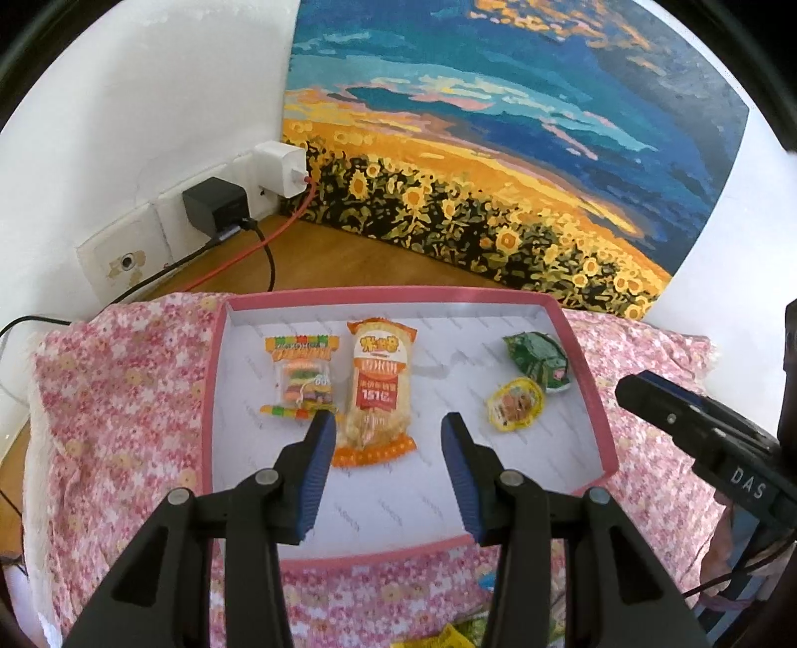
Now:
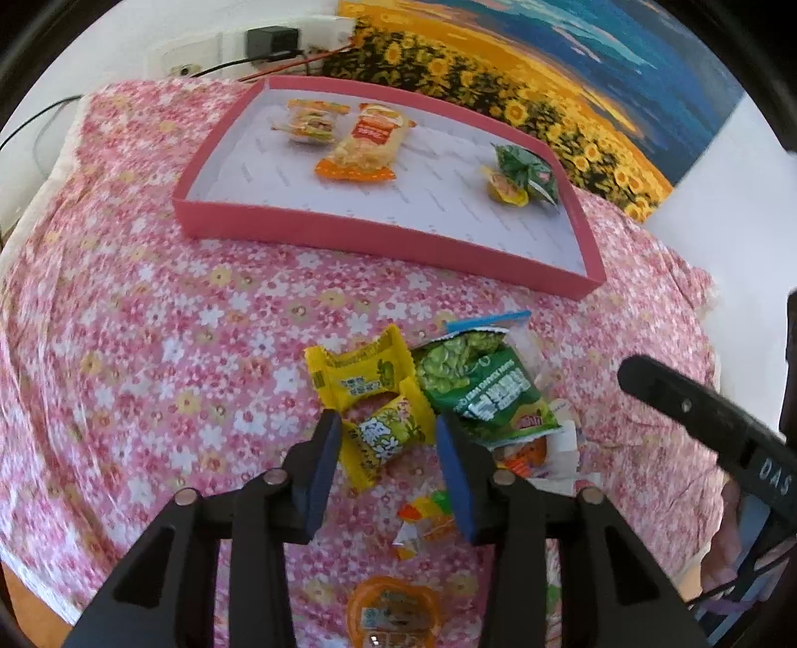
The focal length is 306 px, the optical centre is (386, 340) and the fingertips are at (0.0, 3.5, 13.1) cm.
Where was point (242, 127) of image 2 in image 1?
[224, 381]
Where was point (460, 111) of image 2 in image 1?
[457, 287]
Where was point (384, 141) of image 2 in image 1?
[395, 402]
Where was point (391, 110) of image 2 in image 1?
[388, 332]
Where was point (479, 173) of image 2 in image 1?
[492, 375]
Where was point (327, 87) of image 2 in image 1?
[302, 299]
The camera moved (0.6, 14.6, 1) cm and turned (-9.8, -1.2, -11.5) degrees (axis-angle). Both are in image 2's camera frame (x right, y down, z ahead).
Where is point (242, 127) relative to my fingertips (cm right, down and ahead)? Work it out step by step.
In image 1: (224, 381)
Lens distortion: too large to triangulate
Depth by eye ≈ 17.8 cm
Right of the camera ≈ -11.3 cm
Down from the camera ≈ -16.8 cm
From the fingertips = (right, down, depth) - fingertips = (-11.3, -16.8, 17.8) - (0.0, 3.5, 13.1) = (-11.3, -20.3, 4.7) cm
Between the fingers? no
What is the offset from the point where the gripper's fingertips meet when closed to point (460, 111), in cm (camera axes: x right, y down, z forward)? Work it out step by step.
In image 1: (457, 287)
Lens distortion: too large to triangulate
Depth by eye ≈ 21.8 cm
Right of the camera ≈ 6.9 cm
Down from the camera ≈ -21.1 cm
From the fingertips = (right, down, depth) - fingertips = (6.9, -21.1, 21.8) - (0.0, 3.5, 13.1) = (6.9, -24.6, 8.7) cm
Between the fingers? no
